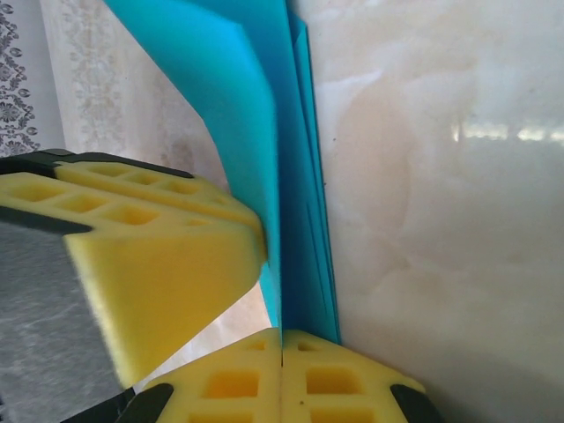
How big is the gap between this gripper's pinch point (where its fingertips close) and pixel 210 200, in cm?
4.5

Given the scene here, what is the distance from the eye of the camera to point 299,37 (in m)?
0.07

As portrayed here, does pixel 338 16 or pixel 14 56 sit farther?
pixel 14 56

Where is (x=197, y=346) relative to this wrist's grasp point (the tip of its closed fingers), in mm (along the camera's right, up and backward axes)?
(-42, -30, -77)

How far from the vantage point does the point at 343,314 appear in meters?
0.08

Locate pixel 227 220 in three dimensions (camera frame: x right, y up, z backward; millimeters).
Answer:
(-13, -1, -86)

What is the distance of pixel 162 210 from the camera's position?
8.2 cm

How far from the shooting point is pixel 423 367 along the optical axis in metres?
0.06

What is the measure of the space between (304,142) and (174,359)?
185 mm

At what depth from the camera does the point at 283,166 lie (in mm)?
81

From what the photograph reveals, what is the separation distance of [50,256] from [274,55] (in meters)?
0.06

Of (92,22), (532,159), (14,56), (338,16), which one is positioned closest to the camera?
(532,159)

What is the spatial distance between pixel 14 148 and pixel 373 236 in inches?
25.42

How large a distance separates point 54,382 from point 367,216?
6.3 cm

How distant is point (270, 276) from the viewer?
0.308ft

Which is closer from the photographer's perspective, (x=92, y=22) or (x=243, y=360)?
(x=243, y=360)

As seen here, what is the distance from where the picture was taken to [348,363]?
2.78 inches

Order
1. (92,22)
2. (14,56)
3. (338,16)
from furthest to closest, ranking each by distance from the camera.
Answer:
1. (14,56)
2. (92,22)
3. (338,16)

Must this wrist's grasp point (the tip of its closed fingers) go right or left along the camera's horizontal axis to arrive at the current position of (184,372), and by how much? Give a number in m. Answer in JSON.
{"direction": "left", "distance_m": 0.020}

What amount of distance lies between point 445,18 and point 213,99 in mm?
64

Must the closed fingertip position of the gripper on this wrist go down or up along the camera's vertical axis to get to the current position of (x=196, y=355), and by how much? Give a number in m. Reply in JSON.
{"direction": "down", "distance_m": 0.036}

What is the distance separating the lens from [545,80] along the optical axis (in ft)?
0.14

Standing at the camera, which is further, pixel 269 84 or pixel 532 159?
pixel 269 84

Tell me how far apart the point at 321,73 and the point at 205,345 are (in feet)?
0.44

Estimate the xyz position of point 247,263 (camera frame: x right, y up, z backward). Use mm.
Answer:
(-9, -12, -84)

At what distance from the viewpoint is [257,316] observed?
0.374 ft

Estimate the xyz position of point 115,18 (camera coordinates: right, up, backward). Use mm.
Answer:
(-93, 110, -192)
